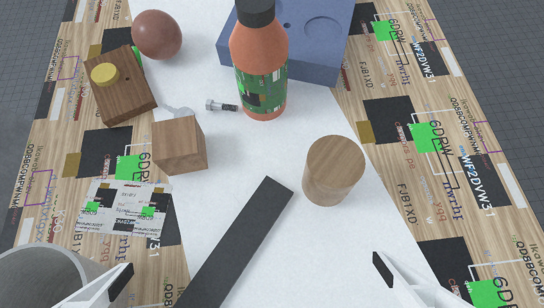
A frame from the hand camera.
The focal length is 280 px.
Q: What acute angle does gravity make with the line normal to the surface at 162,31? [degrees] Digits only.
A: 49
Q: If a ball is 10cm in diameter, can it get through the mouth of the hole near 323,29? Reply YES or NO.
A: NO
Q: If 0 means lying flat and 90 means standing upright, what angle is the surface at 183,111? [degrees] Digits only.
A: 0
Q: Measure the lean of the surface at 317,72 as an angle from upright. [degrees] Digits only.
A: 0
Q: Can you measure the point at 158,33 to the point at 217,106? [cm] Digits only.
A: 10
